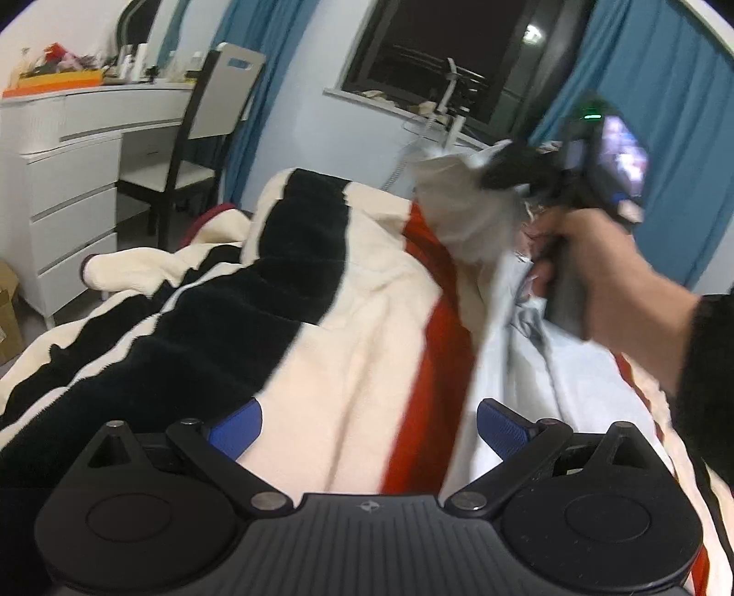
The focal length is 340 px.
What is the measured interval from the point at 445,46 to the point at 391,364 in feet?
6.117

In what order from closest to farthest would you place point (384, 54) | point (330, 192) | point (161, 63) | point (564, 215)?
1. point (564, 215)
2. point (330, 192)
3. point (161, 63)
4. point (384, 54)

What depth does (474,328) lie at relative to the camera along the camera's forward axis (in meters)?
0.356

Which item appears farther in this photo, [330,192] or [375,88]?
[375,88]

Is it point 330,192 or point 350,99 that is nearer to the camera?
point 330,192

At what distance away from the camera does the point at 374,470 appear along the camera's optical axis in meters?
0.183

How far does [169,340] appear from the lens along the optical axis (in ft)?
0.641

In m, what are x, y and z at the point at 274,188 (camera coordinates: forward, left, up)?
(0.433, 0.133, 0.182)

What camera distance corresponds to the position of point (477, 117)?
153.8cm

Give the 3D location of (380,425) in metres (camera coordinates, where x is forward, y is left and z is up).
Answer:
(0.208, -0.005, -0.065)

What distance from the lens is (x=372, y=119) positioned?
151.6 centimetres

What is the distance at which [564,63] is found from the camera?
1.215 metres

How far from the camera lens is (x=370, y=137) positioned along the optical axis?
1559mm

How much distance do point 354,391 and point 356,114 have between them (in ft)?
5.540

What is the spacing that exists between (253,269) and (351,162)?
1546mm

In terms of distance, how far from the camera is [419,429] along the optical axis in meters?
0.215

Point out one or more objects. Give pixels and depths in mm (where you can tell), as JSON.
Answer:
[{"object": "garment", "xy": [464, 216]}, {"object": "striped blanket", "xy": [367, 321], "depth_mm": 280}]

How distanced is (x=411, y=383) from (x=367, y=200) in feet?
1.366
